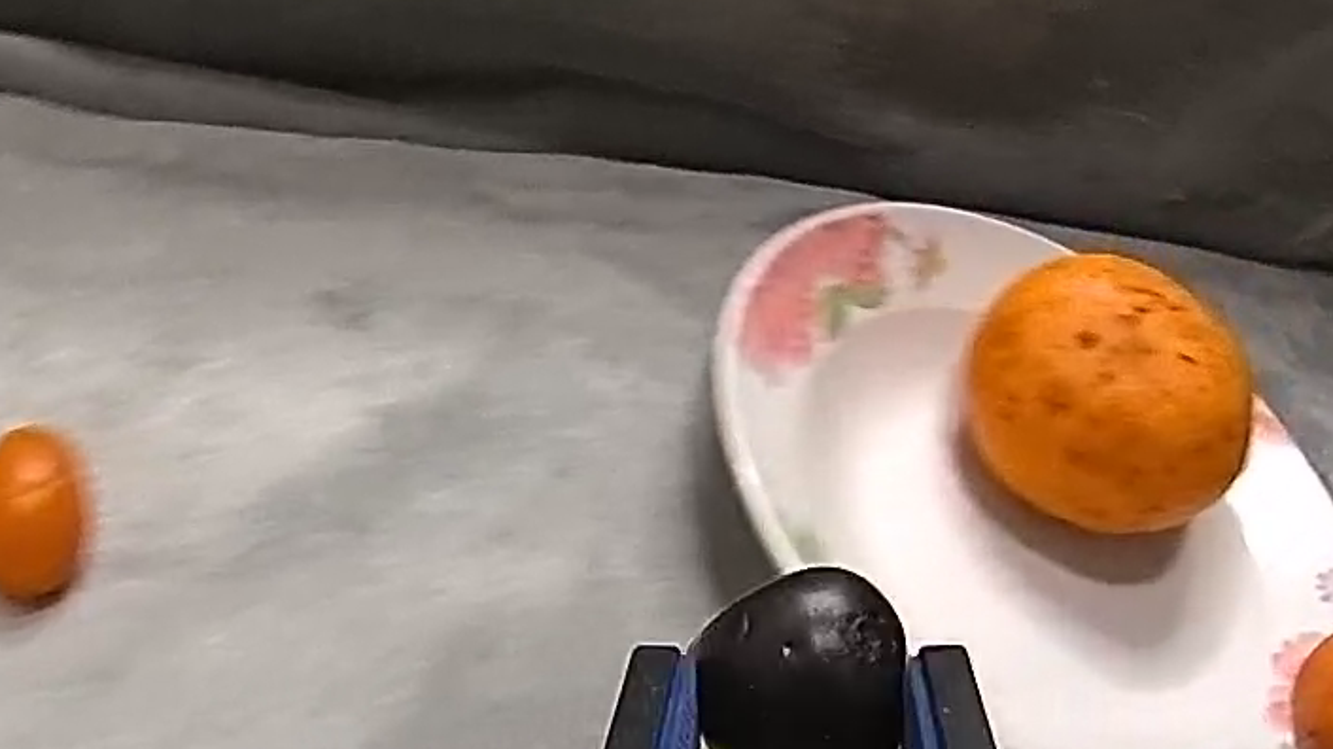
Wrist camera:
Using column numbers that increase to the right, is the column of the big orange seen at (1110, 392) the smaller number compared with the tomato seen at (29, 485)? no
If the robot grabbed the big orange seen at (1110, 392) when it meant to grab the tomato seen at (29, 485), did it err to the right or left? right
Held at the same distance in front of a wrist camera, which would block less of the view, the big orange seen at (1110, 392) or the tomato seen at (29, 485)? the tomato
